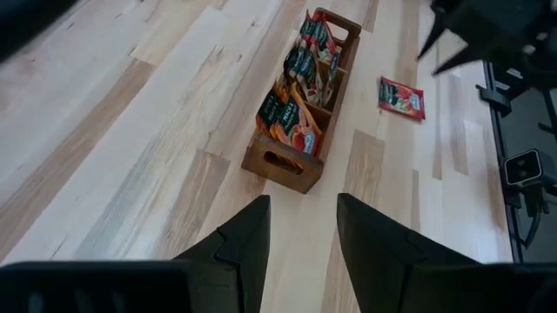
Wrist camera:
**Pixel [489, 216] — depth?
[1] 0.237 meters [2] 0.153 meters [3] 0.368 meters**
3

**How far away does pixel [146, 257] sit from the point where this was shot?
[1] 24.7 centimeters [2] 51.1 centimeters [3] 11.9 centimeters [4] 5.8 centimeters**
1

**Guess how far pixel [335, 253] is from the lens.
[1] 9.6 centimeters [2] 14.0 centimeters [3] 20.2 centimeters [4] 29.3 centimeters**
4

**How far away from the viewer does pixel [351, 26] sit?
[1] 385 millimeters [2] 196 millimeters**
1

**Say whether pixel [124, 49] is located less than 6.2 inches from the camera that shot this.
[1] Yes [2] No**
2

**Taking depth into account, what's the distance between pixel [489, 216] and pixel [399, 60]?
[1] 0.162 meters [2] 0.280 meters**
2

